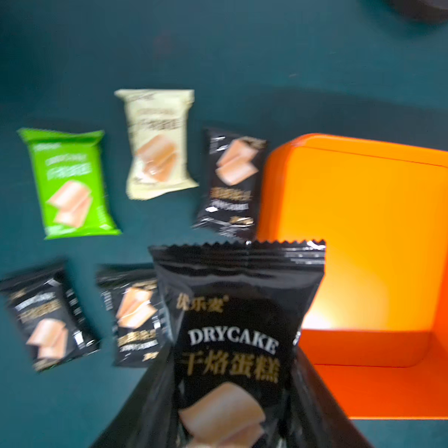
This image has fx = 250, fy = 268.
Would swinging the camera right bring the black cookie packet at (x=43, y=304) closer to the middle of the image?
No
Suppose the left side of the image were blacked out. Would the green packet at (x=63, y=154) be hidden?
Yes
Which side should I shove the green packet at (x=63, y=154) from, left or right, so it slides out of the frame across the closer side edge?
Right
